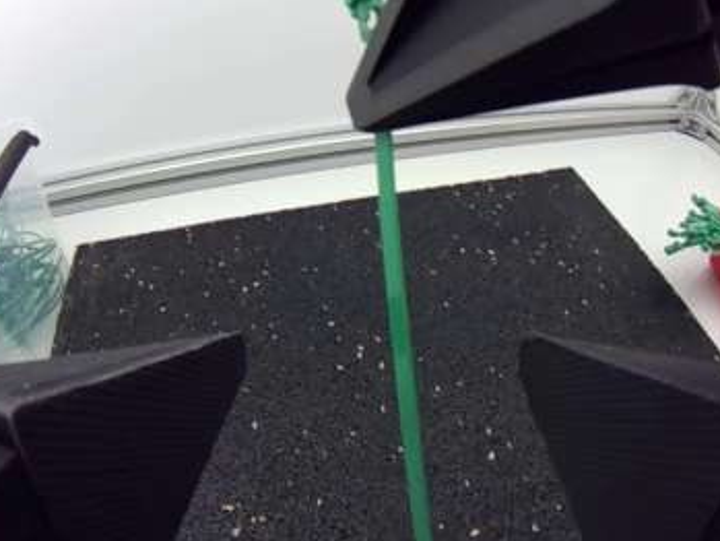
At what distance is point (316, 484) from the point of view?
0.296 m

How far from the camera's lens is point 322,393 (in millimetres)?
345

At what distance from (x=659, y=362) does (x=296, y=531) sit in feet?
0.905

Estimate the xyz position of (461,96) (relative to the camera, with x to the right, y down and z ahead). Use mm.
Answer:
(18, -32, 80)

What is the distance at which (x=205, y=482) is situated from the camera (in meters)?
0.293

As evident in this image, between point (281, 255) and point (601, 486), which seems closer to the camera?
point (601, 486)

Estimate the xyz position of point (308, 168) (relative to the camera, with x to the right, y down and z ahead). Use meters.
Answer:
(-0.064, -0.124, 0.561)

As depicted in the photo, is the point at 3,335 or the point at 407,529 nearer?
the point at 407,529

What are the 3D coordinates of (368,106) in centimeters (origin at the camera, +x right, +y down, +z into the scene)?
(0.2, -3.5, 9.6)

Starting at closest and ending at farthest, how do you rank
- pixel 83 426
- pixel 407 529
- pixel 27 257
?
pixel 83 426 < pixel 407 529 < pixel 27 257

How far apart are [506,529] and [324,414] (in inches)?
6.05

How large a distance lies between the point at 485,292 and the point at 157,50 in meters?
0.436

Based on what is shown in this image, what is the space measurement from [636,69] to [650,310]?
40.4 cm

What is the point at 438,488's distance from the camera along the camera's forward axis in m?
0.292

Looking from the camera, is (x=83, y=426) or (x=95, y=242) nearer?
(x=83, y=426)

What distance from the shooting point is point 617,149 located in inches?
23.88

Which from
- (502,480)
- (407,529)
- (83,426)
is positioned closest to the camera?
(83,426)

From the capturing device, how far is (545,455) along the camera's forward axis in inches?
11.89

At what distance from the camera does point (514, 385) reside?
34.5 cm

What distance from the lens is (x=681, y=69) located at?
6.3 cm

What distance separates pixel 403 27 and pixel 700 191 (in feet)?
2.186

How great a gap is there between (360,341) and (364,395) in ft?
0.161

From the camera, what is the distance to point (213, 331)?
38.3 centimetres
